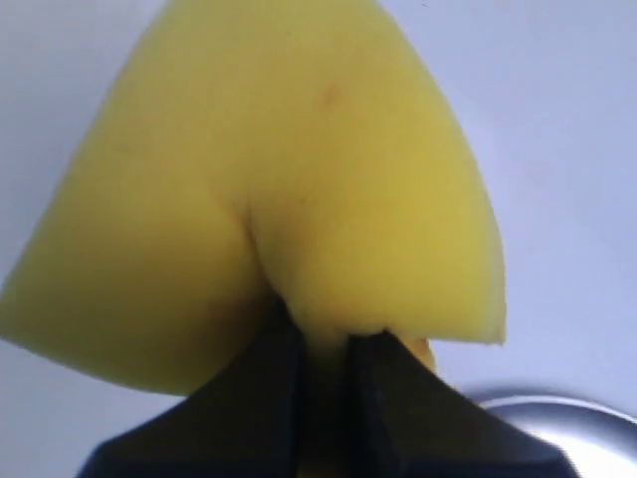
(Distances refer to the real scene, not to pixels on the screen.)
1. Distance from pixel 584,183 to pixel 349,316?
281 millimetres
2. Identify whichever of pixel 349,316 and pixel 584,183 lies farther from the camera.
Pixel 584,183
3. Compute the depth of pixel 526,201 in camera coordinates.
323 millimetres
